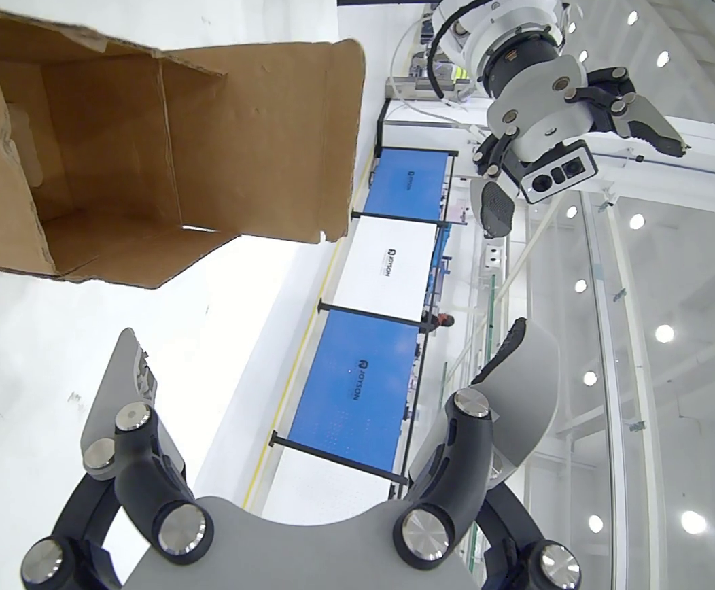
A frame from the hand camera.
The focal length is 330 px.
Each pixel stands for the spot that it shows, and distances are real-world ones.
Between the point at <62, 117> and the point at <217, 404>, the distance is 32.7 cm.
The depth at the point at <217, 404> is 38.3 cm.
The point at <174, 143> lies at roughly 16.7 cm from the camera.
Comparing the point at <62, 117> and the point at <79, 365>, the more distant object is the point at <79, 365>.
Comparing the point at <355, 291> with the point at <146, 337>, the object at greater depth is the point at <355, 291>.
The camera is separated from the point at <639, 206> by 407.9 cm.
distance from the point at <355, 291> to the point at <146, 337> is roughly 296.6 cm
